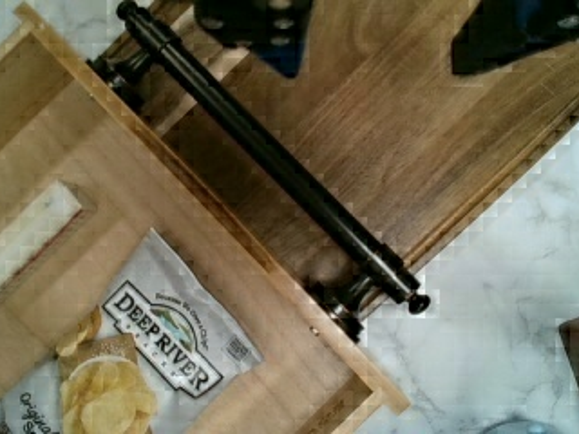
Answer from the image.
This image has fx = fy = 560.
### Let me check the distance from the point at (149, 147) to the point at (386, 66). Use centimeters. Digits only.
20.5

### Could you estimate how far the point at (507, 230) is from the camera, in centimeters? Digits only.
44.1

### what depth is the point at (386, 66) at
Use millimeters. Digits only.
450

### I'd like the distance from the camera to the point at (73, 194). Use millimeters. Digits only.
418

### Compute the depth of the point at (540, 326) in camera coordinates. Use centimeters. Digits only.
43.5

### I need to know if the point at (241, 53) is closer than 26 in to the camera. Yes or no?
yes

